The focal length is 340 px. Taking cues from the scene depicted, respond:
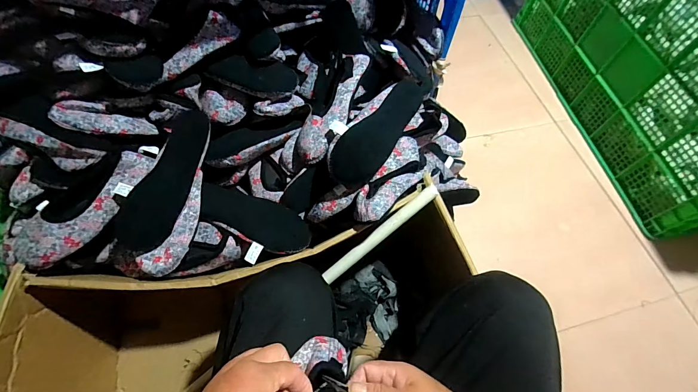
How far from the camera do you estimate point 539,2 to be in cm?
140.7

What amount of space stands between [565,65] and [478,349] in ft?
4.228

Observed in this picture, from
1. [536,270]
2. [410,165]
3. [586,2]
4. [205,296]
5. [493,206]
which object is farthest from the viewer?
[586,2]

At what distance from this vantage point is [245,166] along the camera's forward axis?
70.1 cm

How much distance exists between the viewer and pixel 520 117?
1.385 meters

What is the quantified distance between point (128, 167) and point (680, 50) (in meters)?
1.419

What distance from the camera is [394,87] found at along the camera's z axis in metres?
0.674

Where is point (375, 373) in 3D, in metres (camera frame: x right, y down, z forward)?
(0.027, 0.183, 0.347)

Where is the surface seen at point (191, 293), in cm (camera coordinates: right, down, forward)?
(-36.9, 22.9, 79.1)

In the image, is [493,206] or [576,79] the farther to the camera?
[576,79]

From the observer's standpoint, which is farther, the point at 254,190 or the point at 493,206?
the point at 493,206

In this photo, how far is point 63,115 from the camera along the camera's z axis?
0.597 metres

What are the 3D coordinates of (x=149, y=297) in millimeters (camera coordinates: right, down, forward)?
(-451, 230, 762)

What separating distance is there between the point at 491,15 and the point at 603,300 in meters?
1.332

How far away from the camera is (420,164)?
664mm

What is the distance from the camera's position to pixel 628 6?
3.442 feet

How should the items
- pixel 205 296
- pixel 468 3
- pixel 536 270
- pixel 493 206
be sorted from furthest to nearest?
pixel 468 3 > pixel 493 206 > pixel 536 270 > pixel 205 296

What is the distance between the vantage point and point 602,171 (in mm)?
1140

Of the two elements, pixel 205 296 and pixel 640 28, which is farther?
pixel 640 28

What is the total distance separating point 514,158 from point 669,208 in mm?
425

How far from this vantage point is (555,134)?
1.191m

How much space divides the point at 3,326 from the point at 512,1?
2.126 metres

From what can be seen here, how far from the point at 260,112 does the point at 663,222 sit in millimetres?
1142
